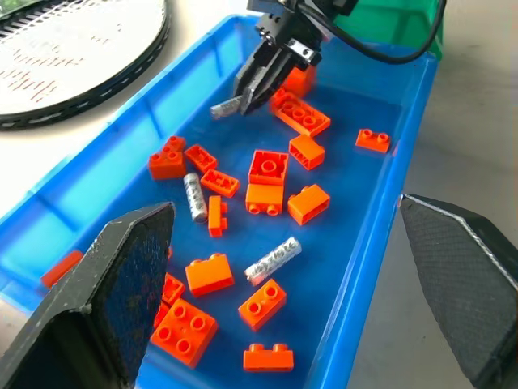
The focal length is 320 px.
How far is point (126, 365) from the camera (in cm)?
6.5
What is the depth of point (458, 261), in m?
0.071
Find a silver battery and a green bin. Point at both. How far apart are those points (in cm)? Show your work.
Silver battery: at (276, 258), depth ≈ 22.3 cm
Green bin: at (396, 22), depth ≈ 32.9 cm
Difference in the image plane ≈ 26.1 cm
Depth difference = 32.9 - 22.3 = 10.6 cm
Straight-line distance = sqrt(difference in the image plane^2 + depth difference^2) = sqrt(26.1^2 + 10.6^2) = 28.2 cm
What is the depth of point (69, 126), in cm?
33.5
